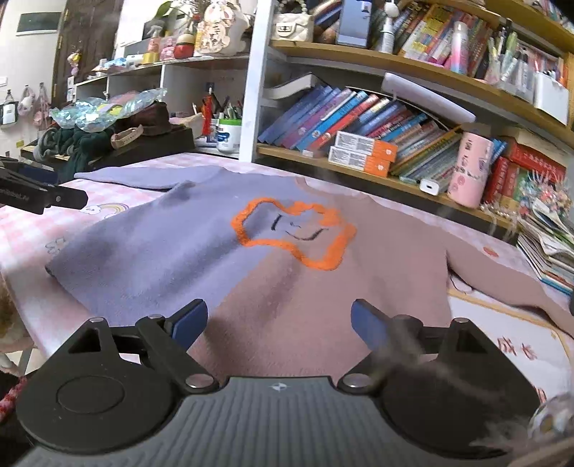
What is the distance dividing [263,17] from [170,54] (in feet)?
1.315

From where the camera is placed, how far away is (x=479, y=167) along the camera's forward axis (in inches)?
17.43

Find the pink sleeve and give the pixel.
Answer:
(502, 280)

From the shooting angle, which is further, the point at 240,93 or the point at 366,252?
the point at 240,93

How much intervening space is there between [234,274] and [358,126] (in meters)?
0.546

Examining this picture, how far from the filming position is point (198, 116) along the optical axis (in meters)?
0.801

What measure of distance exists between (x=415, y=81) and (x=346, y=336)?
64.9cm

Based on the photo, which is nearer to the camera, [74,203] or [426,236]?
[74,203]

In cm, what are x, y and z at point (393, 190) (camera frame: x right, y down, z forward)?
(27.5, -11.6, 58.9)

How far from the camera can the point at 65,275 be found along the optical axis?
175 millimetres

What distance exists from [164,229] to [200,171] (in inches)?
9.56

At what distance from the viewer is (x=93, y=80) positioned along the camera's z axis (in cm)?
89.3

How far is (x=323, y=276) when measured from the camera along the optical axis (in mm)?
244

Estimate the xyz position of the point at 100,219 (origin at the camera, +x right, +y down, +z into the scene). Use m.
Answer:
(-0.235, -0.027, 0.299)

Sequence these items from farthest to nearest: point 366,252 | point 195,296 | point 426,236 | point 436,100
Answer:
point 436,100, point 426,236, point 366,252, point 195,296

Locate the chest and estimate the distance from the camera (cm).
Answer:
(298, 230), 32.2 cm

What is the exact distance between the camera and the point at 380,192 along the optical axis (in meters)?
0.599

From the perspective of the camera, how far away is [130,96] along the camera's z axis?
0.669m

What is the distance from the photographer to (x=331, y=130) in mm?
634
